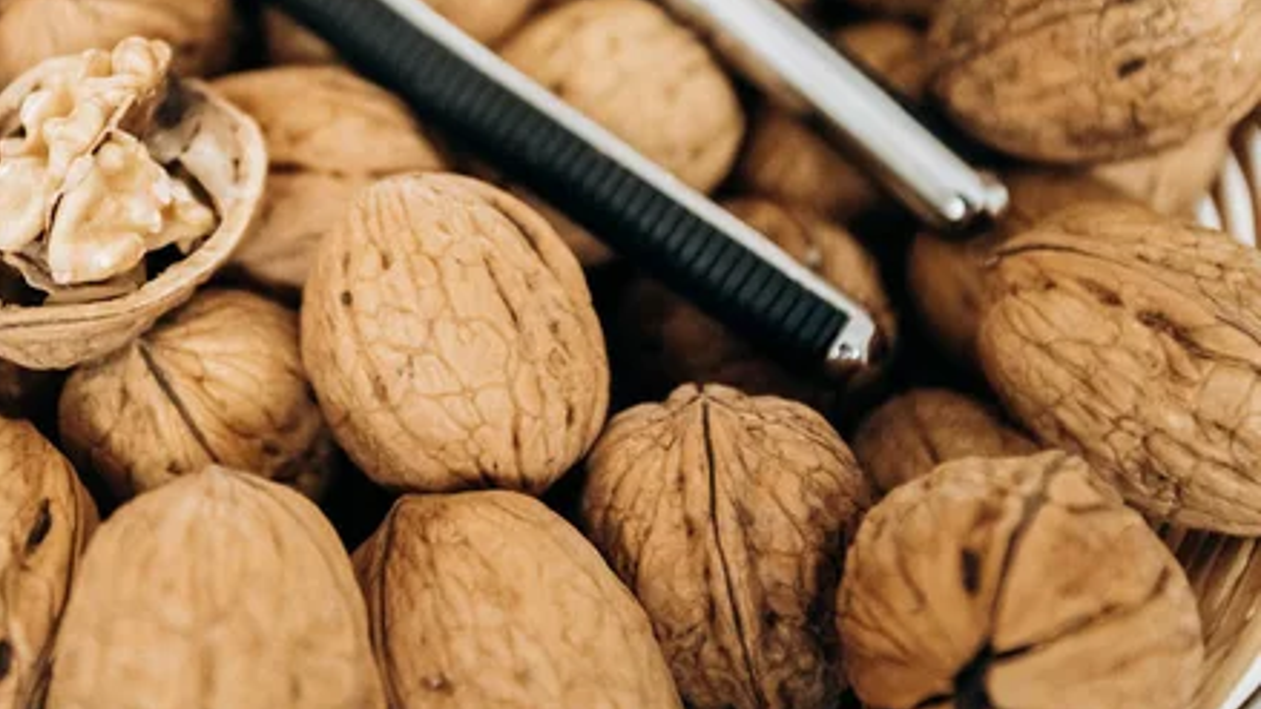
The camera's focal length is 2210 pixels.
| the walnut at <96, 202> range from camera | 9.4 inches |
| the whole walnut at <452, 340> range from camera | 9.2 inches |
| the whole walnut at <452, 340> grip opening | 1.2 inches |
| real distance the walnut at <96, 202> to the whole walnut at <452, 340> | 1.6 inches |
